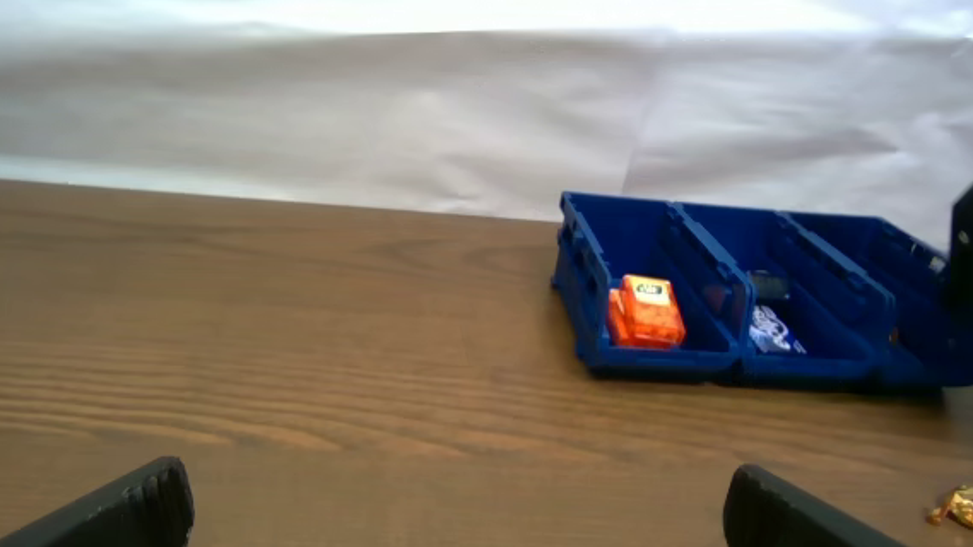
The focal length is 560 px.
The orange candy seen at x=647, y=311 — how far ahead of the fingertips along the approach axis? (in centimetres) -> 28.3 centimetres
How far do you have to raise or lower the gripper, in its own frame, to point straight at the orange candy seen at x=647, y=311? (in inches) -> down by 4.5 inches
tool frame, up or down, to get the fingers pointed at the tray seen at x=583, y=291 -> down
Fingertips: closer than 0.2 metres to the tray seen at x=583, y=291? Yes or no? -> no
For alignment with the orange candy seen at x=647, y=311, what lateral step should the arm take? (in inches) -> right by 4.9 inches
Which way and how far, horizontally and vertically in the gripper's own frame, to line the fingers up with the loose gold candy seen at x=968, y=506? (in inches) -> right by 11.2 inches, then down by 6.8 inches
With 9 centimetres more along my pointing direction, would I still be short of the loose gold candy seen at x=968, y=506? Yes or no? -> yes
